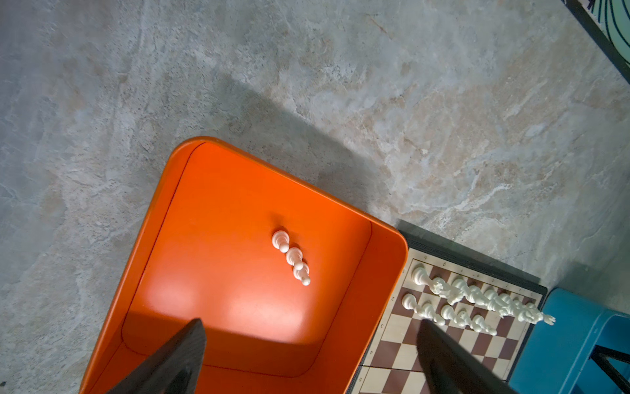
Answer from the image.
The orange tray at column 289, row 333 sideways from the fingers: how far?

19 millimeters left

is the gripper right of the pawn at column 281, row 237

yes

tcp to the orange tray along the approach axis, how far

roughly 86 millimeters

Ignoring left-right and up-down, how far ahead of the fingers along the approach axis is the pawn at column 281, row 237?

roughly 103 millimeters

